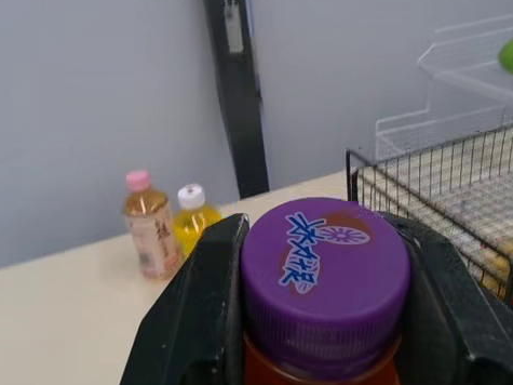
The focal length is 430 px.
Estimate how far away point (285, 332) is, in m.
0.068
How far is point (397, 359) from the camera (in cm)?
7.8
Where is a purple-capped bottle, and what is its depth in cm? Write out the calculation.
Location: (326, 270)
Endpoints: (245, 322), (399, 319)
Size in the image = √((399 - 245)² + (322 - 319)²) = 154 px
True size ≈ 2.6 cm
Distance from the camera = focal length · true size / size in the image = 430 · 2.6 / 154 = 7.3 cm
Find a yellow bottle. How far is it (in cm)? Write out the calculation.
Location: (199, 215)
Endpoints: (173, 229), (210, 205)
Size in the image = √((210 - 173)² + (229 - 205)²) = 44 px
True size ≈ 5.4 cm
Distance from the camera = focal length · true size / size in the image = 430 · 5.4 / 44 = 52.8 cm
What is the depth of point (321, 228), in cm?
8.2
